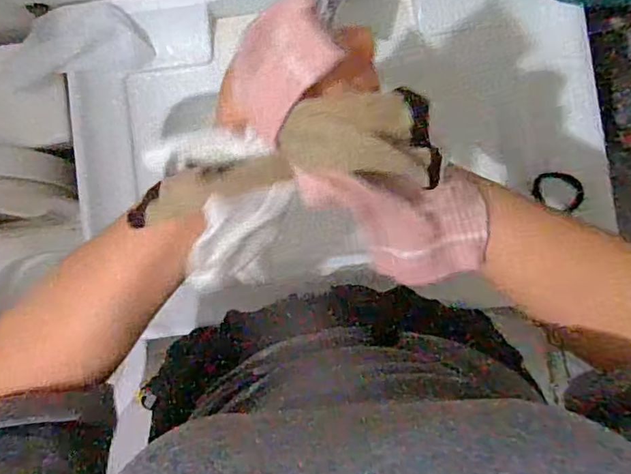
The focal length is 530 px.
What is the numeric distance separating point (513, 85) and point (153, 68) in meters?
0.423

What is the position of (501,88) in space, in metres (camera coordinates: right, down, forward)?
(0.212, -0.177, 0.641)

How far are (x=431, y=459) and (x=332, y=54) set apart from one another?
18.0 cm

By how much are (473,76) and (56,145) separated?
0.521 metres

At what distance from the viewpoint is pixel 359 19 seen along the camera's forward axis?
0.618 metres

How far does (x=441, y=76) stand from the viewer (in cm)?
65.1

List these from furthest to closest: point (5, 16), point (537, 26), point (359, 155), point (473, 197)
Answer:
point (537, 26)
point (5, 16)
point (473, 197)
point (359, 155)

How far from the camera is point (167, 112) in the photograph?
616 mm

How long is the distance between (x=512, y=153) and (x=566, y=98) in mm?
80

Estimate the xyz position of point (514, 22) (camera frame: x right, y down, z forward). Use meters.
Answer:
(0.218, -0.244, 0.613)

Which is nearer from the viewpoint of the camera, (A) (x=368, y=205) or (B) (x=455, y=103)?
(A) (x=368, y=205)

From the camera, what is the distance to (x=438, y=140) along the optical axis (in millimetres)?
671

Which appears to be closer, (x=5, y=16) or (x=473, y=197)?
(x=473, y=197)

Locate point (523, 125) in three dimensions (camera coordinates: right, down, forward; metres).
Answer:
(0.235, -0.134, 0.645)

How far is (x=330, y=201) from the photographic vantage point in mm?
281

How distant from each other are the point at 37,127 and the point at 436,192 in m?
0.522

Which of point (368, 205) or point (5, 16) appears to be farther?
point (5, 16)

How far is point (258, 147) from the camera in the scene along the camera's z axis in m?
0.286

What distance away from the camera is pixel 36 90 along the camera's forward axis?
1.946ft

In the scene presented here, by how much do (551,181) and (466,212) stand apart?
0.360 m

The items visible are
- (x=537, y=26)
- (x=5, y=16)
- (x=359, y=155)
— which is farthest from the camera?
(x=537, y=26)

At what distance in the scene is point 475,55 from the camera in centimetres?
63.5

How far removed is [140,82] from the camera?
0.602 metres
